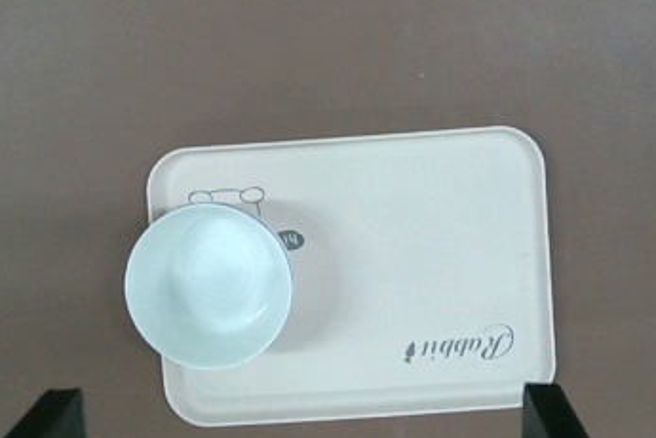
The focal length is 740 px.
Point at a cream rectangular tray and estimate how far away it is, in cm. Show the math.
Pixel: (413, 235)
Edge pixels: (343, 139), (362, 415)
Span in pixels = √((362 - 343)² + (415 - 139)²) = 277 px
Real span ≈ 21.8 cm
Distance = focal length · real span / span in pixels = 740 · 21.8 / 277 = 58.2 cm
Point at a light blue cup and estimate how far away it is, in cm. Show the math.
Pixel: (206, 278)
Edge pixels: (126, 285), (291, 285)
Span in pixels = 291 - 126 = 165 px
Real span ≈ 11.8 cm
Distance = focal length · real span / span in pixels = 740 · 11.8 / 165 = 52.9 cm
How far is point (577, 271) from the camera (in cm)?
57.5
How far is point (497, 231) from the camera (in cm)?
57.2
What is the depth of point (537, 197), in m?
0.570
